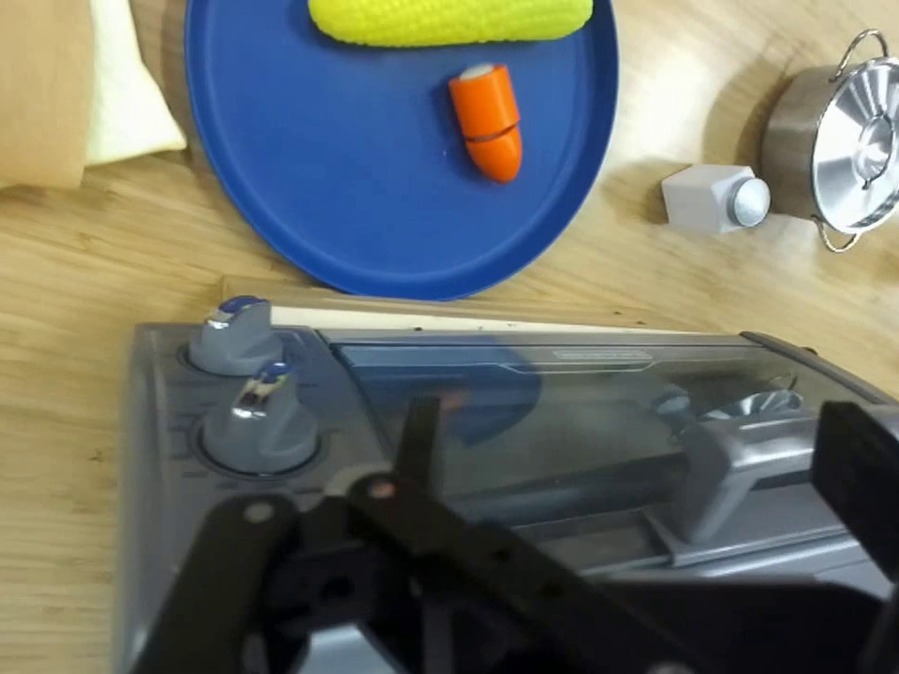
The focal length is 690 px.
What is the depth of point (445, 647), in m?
0.099
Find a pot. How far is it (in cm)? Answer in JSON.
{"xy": [846, 132], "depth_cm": 47.5}
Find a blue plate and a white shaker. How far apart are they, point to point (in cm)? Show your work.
Blue plate: at (359, 188), depth ≈ 38.1 cm
White shaker: at (716, 197), depth ≈ 44.1 cm
Difference in the image plane ≈ 21.7 cm
Depth difference = 44.1 - 38.1 = 6.0 cm
Distance = √(difference in the image plane² + depth difference²) = √(21.7² + 6.0²) = 22.5 cm
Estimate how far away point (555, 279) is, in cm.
46.2
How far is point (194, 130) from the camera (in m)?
0.337
